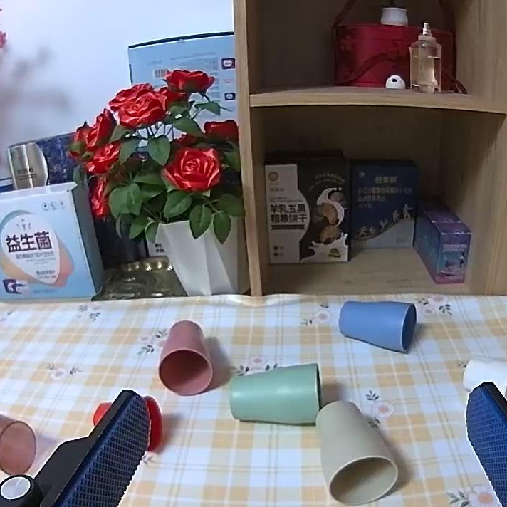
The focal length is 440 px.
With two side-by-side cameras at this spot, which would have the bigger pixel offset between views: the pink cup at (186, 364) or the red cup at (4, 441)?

The red cup

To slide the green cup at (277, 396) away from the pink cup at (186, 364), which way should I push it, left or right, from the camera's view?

Right

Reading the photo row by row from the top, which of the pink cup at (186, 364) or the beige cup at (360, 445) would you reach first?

The pink cup

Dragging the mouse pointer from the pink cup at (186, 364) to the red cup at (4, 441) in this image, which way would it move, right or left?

Left

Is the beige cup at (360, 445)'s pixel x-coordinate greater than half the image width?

Yes

